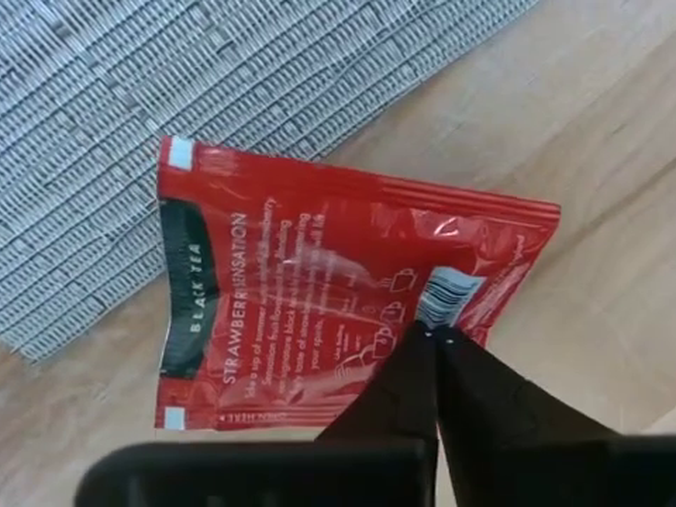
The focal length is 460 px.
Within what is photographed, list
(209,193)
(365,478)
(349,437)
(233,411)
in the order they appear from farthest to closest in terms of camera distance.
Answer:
(233,411) > (209,193) > (349,437) > (365,478)

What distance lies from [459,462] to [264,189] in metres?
0.060

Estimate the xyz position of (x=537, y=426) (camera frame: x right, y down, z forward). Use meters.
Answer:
(0.026, 0.023, 0.057)

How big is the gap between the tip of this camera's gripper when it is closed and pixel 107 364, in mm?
75

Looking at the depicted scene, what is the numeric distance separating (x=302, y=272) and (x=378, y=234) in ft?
0.058

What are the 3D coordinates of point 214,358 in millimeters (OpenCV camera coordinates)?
(-26, 23, 102)

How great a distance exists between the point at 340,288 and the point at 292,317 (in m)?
0.013

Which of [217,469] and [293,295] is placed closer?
[217,469]

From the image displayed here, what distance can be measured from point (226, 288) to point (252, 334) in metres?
0.012

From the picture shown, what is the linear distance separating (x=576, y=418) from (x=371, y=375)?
5.5 cm

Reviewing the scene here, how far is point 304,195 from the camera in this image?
84 millimetres

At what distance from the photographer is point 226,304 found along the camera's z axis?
0.097 metres

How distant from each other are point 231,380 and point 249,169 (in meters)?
0.049

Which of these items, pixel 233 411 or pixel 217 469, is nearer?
pixel 217 469

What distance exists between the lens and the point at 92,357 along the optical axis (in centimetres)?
10.9

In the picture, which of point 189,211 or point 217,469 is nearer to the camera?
point 217,469

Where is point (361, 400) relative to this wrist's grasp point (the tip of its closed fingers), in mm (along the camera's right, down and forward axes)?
(-18, 2, -40)

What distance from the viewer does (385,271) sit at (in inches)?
3.66

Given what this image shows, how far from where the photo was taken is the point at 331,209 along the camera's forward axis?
0.086 metres

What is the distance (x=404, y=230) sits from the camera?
0.088 metres

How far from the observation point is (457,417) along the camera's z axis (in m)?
0.079

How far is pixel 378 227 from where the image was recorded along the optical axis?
88 millimetres

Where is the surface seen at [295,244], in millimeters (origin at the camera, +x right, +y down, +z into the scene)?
(-8, -2, 90)

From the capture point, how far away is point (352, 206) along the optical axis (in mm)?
86

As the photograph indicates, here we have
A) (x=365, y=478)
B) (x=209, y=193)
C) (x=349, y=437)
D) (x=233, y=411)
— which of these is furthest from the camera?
(x=233, y=411)
